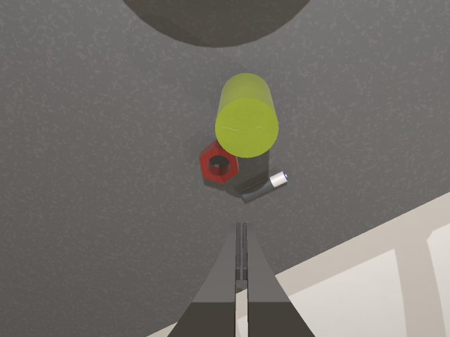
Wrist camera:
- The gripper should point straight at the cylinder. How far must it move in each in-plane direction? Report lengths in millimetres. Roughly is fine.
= right by 3, up by 10
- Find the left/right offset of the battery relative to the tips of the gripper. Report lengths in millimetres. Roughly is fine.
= right by 23
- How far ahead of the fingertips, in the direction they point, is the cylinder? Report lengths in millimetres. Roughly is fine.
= 102
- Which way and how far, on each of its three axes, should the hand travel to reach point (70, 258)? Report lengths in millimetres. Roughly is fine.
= left by 182, down by 184, forward by 166
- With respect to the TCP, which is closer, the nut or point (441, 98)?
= nut
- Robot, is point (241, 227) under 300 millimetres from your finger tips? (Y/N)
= Y
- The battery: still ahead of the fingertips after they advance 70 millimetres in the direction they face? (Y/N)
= Y
